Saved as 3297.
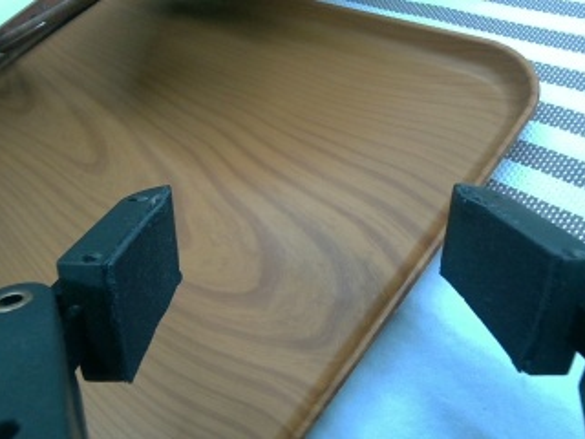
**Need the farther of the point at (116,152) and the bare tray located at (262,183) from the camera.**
The point at (116,152).

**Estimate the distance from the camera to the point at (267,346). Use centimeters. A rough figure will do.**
Approx. 14 centimetres.

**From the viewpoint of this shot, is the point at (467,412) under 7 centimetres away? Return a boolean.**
False

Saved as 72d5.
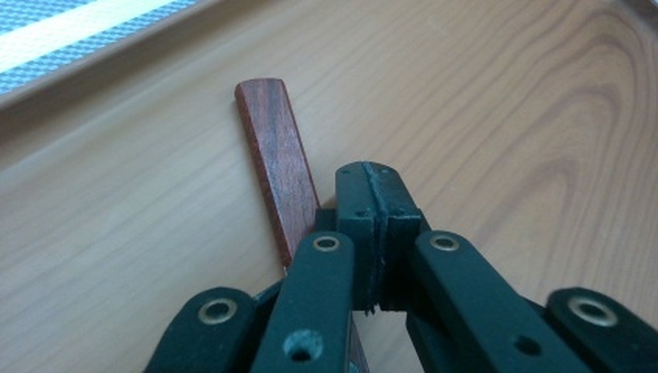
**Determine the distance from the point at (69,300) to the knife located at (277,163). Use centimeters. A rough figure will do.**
Approx. 6 centimetres.

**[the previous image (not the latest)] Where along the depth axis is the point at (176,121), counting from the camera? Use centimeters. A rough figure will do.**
Approx. 21 centimetres.

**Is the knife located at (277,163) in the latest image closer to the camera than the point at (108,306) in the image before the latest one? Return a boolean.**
False

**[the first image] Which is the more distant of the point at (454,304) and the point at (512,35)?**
The point at (512,35).

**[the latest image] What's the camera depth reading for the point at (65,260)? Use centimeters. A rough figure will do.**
Approx. 8 centimetres.

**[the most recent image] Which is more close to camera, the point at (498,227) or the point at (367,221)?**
The point at (367,221).

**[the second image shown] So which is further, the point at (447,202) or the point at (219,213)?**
The point at (447,202).

